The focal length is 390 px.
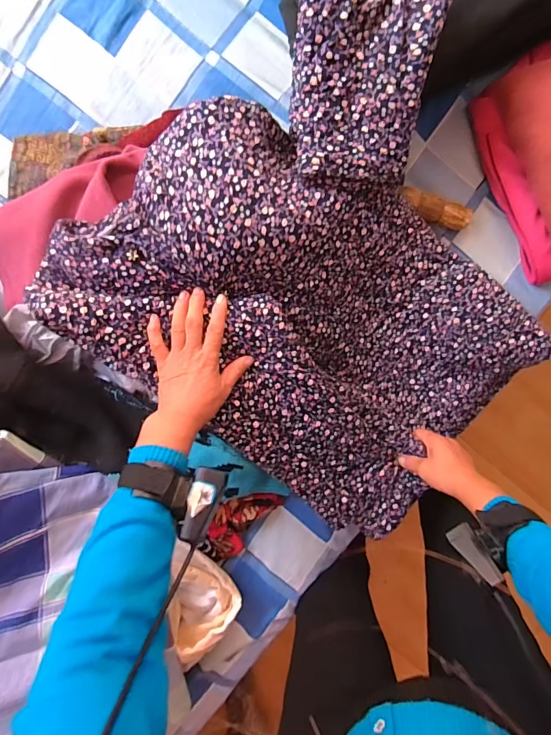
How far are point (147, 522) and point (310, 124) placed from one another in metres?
0.448

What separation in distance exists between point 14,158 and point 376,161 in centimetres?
53.5

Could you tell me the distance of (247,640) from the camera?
68.4 cm

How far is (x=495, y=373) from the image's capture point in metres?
0.583

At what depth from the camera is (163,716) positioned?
0.313 m

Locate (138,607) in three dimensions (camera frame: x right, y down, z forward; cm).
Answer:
(-11.0, 19.2, 34.4)

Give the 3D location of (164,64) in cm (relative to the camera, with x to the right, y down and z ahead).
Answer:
(-16.8, -46.4, 57.0)

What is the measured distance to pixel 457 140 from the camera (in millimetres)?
574

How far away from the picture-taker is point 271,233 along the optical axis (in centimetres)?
44.4

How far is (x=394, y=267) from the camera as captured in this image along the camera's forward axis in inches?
21.18

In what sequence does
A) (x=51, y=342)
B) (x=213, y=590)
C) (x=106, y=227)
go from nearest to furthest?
(x=106, y=227) → (x=51, y=342) → (x=213, y=590)

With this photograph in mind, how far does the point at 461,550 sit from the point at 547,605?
0.091 m

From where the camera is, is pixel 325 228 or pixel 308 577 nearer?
pixel 325 228

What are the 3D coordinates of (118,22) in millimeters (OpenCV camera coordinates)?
(-236, -521, 563)

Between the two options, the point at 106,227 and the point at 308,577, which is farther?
the point at 308,577

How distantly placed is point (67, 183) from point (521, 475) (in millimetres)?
1337

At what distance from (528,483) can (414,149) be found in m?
1.056

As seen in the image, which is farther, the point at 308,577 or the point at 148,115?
the point at 308,577

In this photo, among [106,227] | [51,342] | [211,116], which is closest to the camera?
[211,116]

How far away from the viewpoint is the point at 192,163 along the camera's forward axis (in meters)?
0.431

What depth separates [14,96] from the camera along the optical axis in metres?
0.585

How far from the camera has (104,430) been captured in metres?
0.536

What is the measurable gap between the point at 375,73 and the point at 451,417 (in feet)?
1.575
